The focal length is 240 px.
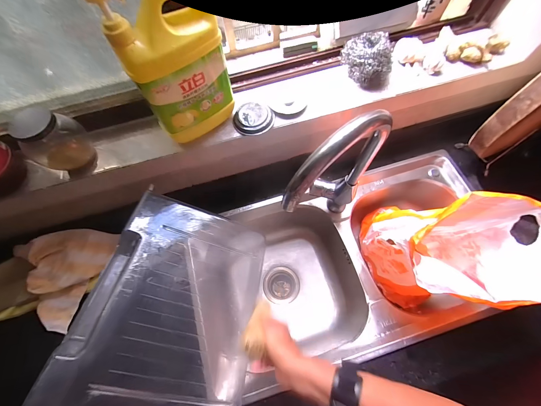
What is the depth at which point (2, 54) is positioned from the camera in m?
0.350

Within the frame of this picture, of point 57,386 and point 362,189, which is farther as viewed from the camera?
point 362,189

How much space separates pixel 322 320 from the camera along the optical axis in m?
0.677

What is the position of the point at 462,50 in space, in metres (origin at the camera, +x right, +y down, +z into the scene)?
(0.429, -0.341, 0.531)

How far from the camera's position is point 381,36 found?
0.490 metres

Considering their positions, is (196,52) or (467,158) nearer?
(196,52)

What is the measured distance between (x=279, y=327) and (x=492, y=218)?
48.9 cm

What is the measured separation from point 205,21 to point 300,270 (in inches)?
25.63

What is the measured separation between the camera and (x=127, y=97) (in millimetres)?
461

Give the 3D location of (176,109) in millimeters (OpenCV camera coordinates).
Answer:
(-154, -153, 388)

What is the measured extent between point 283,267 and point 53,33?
70.8 cm

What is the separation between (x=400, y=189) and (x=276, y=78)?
1.597 ft

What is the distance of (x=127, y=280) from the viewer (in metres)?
0.377

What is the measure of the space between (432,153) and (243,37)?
596 mm

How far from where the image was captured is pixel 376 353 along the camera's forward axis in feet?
1.571

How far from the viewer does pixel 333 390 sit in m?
0.313

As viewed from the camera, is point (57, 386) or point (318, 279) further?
point (318, 279)

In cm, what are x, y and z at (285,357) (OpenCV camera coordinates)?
(2.2, 23.3, 35.8)

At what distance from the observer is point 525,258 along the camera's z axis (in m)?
0.468

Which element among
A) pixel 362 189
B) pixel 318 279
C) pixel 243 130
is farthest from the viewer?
pixel 318 279

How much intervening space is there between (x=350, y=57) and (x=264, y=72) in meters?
0.199

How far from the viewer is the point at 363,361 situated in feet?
1.545

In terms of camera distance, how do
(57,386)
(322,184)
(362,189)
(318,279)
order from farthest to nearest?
(318,279)
(362,189)
(322,184)
(57,386)
